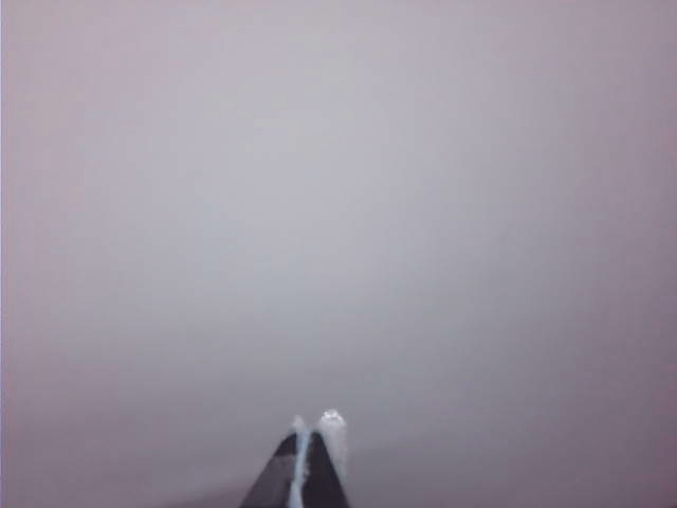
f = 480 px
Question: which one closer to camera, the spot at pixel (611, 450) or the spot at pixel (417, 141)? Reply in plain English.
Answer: I'd say the spot at pixel (417, 141).

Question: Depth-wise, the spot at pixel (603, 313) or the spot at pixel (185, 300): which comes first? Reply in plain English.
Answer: The spot at pixel (185, 300) is in front.

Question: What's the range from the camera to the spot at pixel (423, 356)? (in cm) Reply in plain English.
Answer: I'd say 86.4cm.

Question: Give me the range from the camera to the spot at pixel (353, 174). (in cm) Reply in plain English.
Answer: It's 75.3cm away.

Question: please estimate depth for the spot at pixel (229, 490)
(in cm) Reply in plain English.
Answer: Estimated at 86.5cm.

